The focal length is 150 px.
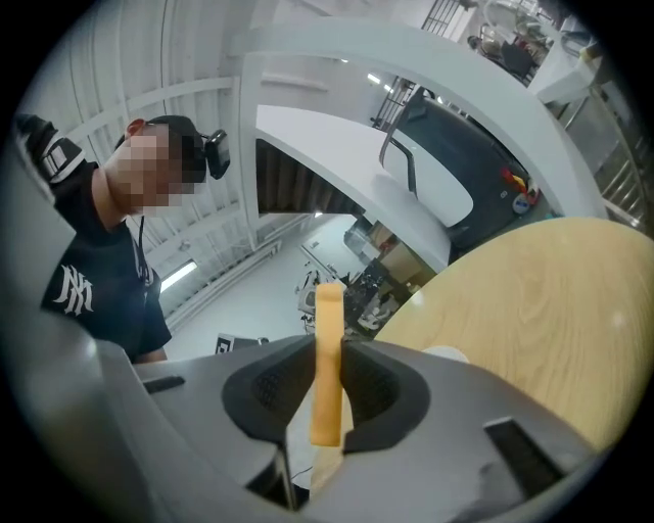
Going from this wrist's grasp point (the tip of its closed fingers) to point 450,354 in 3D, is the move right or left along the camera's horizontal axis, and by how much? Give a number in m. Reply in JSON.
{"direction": "right", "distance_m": 0.185}

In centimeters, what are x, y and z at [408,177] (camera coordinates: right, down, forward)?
(57.3, -59.4, 95.3)

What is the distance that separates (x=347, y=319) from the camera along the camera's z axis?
758mm

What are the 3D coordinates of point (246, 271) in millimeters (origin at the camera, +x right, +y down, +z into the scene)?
(-1730, 227, 3097)

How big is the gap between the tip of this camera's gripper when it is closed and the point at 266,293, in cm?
333.6

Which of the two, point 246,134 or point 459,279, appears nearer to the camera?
point 459,279

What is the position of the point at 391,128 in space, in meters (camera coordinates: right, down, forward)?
(0.429, -0.885, 0.804)

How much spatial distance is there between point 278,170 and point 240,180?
1.969ft

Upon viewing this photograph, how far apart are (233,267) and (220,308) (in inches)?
37.50

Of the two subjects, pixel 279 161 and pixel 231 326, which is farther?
pixel 231 326

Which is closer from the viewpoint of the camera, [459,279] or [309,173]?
[459,279]

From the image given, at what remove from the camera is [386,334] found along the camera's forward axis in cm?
38.5

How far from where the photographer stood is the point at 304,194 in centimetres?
247.0

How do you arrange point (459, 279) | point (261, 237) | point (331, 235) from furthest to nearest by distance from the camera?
point (331, 235) → point (261, 237) → point (459, 279)

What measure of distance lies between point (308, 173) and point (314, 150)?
1.043m

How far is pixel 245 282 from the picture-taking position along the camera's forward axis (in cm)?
309.5

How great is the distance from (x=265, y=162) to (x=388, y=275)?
1996mm

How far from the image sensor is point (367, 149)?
162.2 centimetres

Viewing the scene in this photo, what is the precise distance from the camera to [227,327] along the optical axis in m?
2.569

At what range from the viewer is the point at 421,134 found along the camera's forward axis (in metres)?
0.702

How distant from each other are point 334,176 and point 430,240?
835mm

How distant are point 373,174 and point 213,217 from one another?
82.81 inches

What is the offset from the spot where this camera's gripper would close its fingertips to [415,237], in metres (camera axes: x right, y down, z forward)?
(0.592, -0.207, 0.841)

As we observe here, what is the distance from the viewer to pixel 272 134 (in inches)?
46.40

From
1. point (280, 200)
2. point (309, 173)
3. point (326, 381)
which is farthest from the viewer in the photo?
point (280, 200)

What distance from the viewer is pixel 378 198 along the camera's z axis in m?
1.030

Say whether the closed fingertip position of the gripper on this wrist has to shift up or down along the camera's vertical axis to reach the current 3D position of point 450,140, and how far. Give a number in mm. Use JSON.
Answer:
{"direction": "up", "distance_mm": 747}
